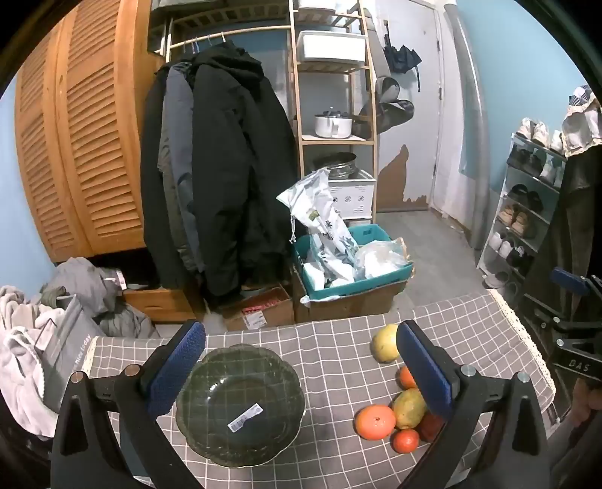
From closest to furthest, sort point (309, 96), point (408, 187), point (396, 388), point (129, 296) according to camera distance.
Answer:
point (396, 388)
point (129, 296)
point (309, 96)
point (408, 187)

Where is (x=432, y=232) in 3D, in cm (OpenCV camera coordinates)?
(102.1, -16.2, 155.3)

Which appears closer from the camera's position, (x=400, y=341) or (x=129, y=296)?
(x=400, y=341)

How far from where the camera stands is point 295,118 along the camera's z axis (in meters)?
0.747

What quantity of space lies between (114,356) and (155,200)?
44.2cm

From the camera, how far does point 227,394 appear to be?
37.7cm

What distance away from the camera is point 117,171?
530 mm

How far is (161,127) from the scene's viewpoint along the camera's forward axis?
0.485 metres

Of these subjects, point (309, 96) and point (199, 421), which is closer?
point (199, 421)

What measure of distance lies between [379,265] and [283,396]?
1.639ft

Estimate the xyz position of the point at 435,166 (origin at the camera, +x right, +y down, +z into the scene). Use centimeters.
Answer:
(118.8, -75.8, 165.4)

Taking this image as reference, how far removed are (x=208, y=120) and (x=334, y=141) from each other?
1.509ft

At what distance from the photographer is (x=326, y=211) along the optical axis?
73.7cm

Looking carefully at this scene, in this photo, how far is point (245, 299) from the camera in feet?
2.918

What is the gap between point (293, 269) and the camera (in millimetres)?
758

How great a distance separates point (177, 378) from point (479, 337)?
2.073ft

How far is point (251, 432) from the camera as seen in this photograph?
0.311 m

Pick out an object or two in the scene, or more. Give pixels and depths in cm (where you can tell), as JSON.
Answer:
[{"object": "dark green glass bowl", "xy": [241, 404]}, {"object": "grey checked tablecloth", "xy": [330, 350], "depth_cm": 44.3}]
